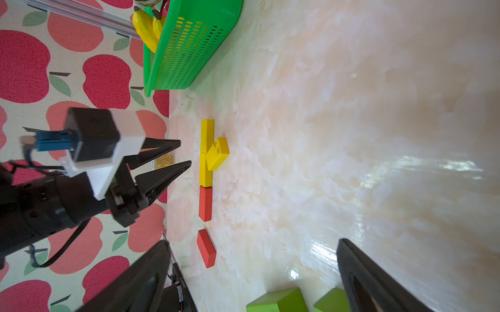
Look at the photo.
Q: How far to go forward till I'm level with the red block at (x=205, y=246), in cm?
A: 15.7
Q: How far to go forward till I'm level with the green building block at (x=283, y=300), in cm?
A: 2.2
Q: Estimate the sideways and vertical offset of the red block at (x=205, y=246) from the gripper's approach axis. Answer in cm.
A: left 8.4, down 20.8
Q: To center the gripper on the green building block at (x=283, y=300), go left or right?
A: right
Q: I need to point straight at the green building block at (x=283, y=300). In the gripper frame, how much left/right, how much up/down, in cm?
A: right 3.0, down 9.2
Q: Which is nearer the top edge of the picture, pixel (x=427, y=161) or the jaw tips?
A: pixel (x=427, y=161)
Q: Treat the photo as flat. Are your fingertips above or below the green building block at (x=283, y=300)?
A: above
